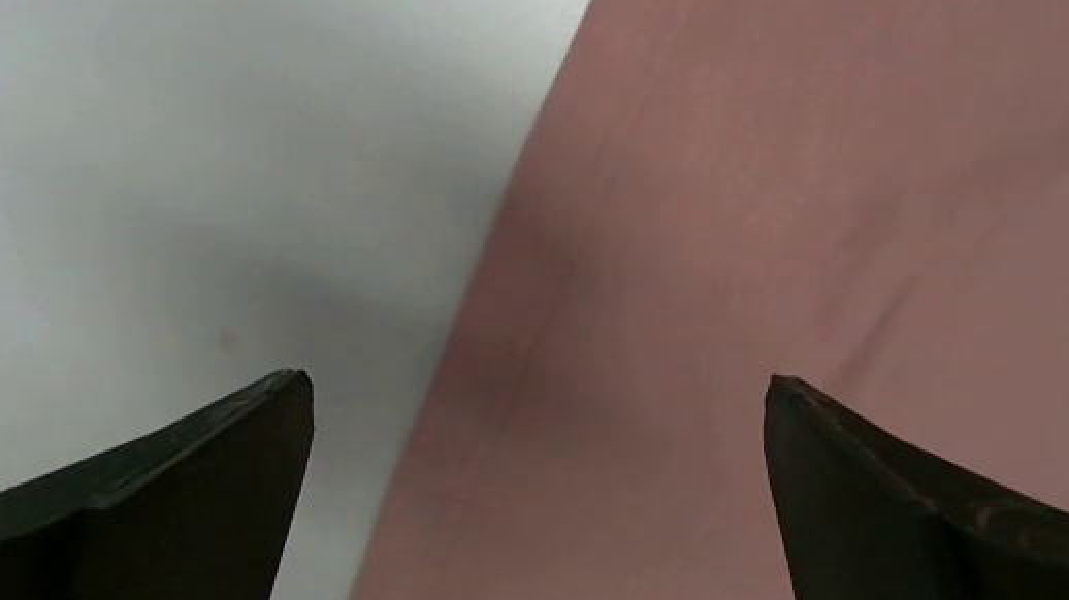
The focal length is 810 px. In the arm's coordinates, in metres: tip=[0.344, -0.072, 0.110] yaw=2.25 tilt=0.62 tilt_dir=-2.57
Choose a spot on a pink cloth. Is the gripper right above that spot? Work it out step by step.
Pink cloth: at (888, 132)
Spot straight below the gripper: (522, 273)
Offset right in the picture: about 0.104 m
Offset up in the picture: about 0.041 m
Picture right, in the arm's axes = (cos(yaw), sin(yaw)) = (cos(2.25), sin(2.25)) = (-0.628, 0.778)
Picture up, in the arm's axes = (-sin(yaw), cos(yaw)) = (-0.778, -0.628)
Move = offset right * picture right + offset up * picture up = 0.104 * (-0.628, 0.778) + 0.041 * (-0.778, -0.628) = (-0.097, 0.055) m
New position = tip + move = (0.344, -0.072) + (-0.097, 0.055) = (0.247, -0.017) m
Distance to move = sqrt((-0.097)^2 + 0.055^2) = 0.112 m
Lined up (within 0.02 m)? 0.112 >= 0.02, so no
